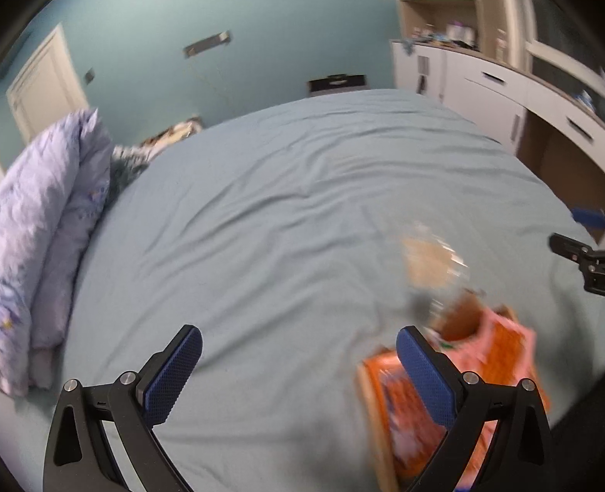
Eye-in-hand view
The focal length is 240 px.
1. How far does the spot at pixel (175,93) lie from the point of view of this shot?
roughly 128.4 centimetres
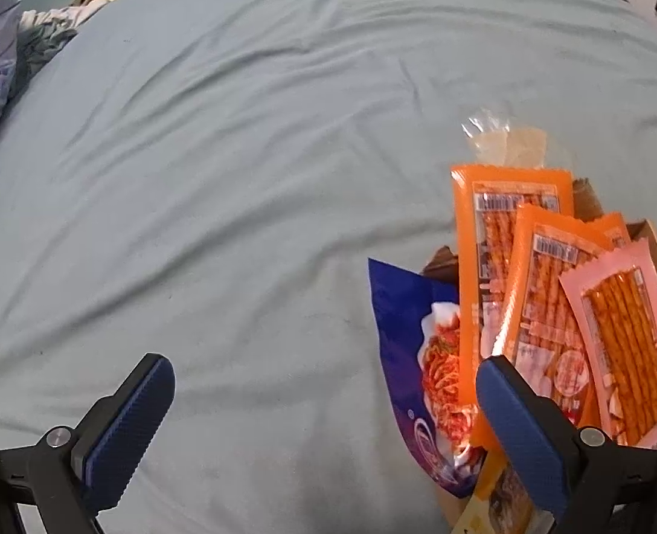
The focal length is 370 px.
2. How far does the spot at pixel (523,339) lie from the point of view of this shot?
roughly 14.7 centimetres
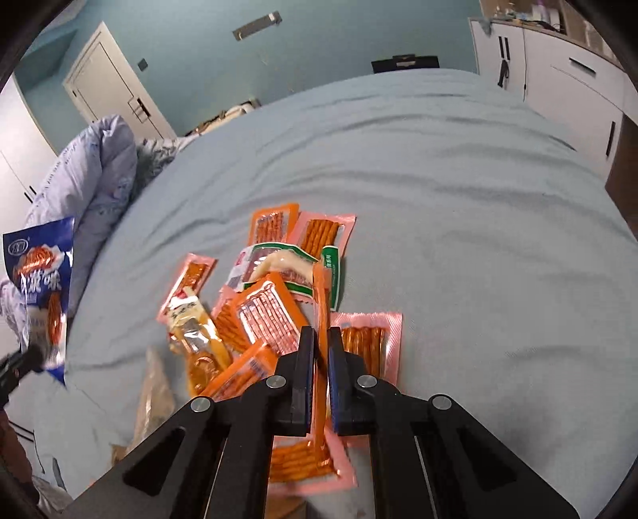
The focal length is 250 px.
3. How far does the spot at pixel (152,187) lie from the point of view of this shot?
roughly 68.0 centimetres
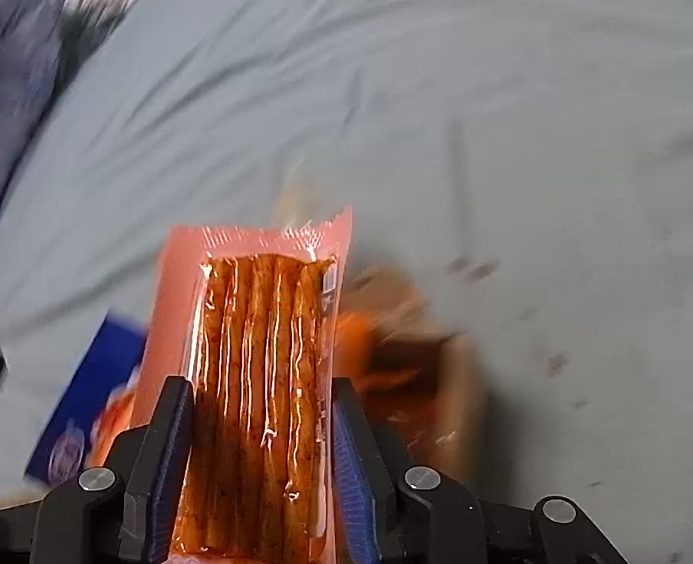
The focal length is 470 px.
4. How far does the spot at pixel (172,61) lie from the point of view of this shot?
roughly 57.4 centimetres
